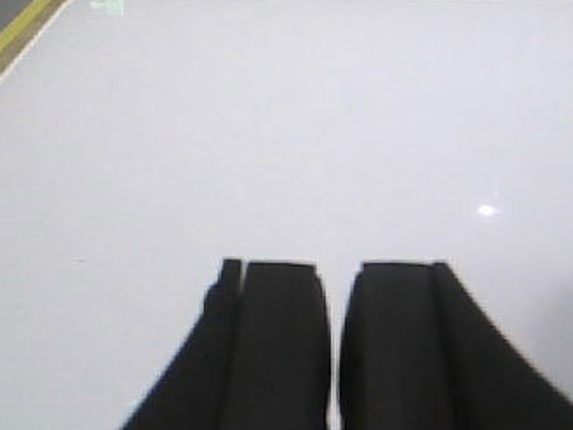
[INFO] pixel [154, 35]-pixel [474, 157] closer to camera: Pixel [474, 157]
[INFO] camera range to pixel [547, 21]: 84 cm
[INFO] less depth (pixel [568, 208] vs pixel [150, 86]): Pixel [568, 208]
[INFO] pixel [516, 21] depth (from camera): 84 cm
